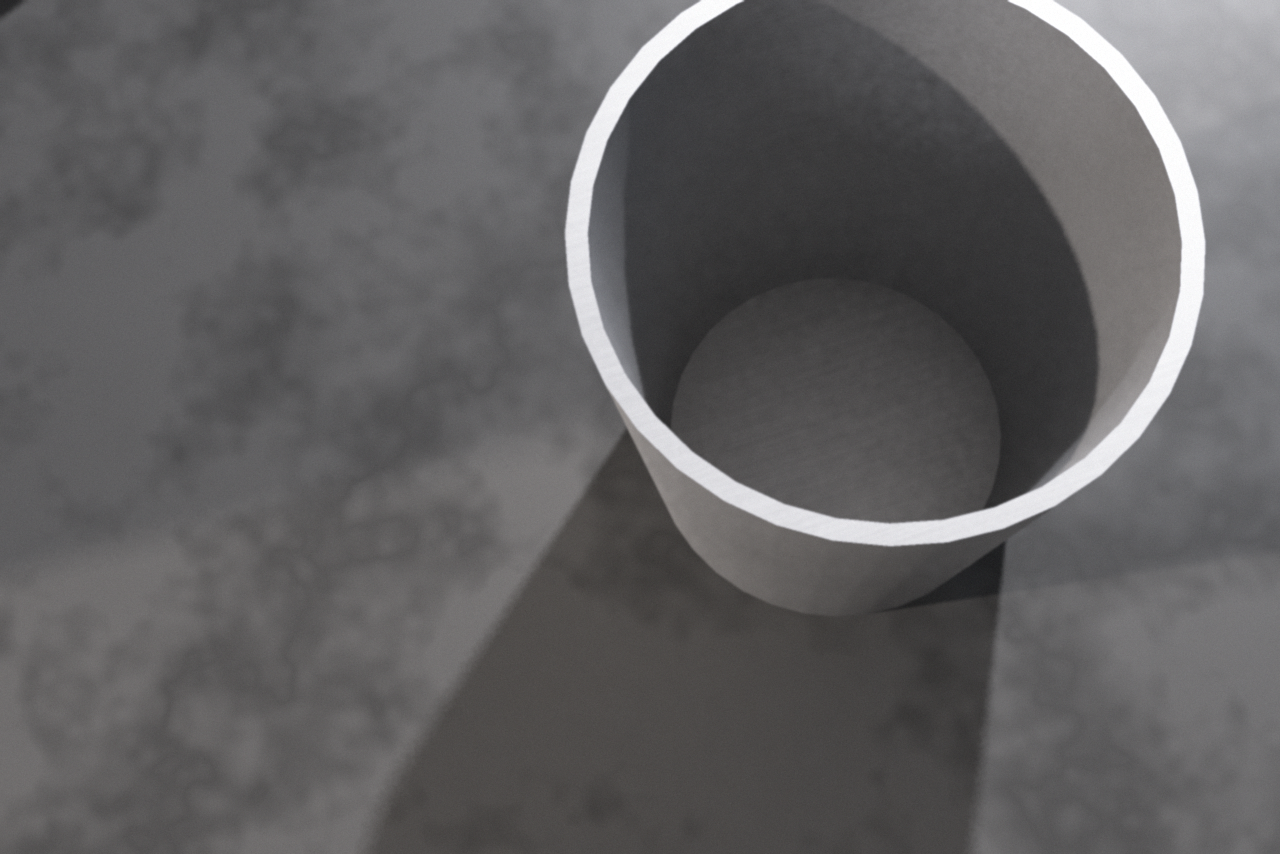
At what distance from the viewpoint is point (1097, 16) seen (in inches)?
18.60

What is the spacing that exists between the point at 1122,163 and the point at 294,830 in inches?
6.54

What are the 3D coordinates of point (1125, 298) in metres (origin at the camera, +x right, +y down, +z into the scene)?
(0.070, -0.018, 0.385)

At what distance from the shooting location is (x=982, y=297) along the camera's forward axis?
1.429 feet

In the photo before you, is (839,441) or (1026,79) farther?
(839,441)

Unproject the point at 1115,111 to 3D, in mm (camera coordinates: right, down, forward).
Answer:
(66, -44, 375)

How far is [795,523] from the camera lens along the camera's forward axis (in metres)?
0.350

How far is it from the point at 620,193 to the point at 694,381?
7.1 centimetres

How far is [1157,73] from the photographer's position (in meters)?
0.469

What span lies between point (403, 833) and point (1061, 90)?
15.5 centimetres

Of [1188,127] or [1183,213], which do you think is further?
[1188,127]

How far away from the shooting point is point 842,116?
1.339 feet

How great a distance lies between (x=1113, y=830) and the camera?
1.402ft

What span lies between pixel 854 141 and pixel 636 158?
0.047m

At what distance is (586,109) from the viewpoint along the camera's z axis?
46.6 centimetres

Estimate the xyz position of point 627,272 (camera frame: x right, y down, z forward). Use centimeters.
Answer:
(-0.2, -2.3, 39.5)

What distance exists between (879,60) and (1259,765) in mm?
131

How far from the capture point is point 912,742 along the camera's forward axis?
0.432 meters

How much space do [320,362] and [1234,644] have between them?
15.8cm

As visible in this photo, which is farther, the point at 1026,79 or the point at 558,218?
the point at 558,218

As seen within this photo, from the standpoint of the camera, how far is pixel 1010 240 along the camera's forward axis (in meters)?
0.418
